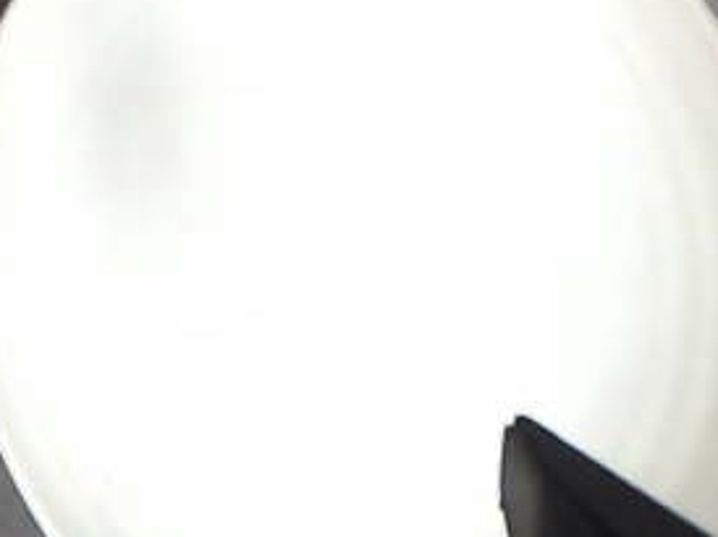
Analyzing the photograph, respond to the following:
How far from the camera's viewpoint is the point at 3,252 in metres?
0.236

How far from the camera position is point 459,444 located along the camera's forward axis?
292mm

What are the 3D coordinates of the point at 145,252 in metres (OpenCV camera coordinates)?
(-0.047, -0.003, 0.262)

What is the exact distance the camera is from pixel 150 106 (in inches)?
10.41

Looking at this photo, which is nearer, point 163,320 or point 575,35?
point 163,320

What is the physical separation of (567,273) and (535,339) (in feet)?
0.063

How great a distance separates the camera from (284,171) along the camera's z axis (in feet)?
0.916

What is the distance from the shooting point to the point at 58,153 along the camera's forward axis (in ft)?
0.818

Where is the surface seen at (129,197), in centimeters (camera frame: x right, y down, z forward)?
(-5.1, -1.6, 26.1)

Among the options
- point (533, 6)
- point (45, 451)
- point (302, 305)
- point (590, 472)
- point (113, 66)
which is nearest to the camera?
point (590, 472)

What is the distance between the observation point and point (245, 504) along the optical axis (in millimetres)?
267

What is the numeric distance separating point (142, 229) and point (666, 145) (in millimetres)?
142

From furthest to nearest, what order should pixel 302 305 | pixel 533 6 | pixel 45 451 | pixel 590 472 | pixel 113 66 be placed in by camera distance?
pixel 533 6
pixel 302 305
pixel 113 66
pixel 45 451
pixel 590 472

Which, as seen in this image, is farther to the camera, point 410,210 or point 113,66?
point 410,210

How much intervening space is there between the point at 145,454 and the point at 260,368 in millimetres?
33

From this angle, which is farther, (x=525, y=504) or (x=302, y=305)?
(x=302, y=305)

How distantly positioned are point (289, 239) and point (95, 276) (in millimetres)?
48

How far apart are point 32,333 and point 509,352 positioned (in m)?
0.120

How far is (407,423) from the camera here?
0.287 m

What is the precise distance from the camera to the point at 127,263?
259mm

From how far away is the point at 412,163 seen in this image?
0.294 meters

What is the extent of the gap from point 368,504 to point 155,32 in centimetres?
11.8

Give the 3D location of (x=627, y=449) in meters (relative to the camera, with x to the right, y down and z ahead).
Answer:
(0.065, 0.044, 0.308)
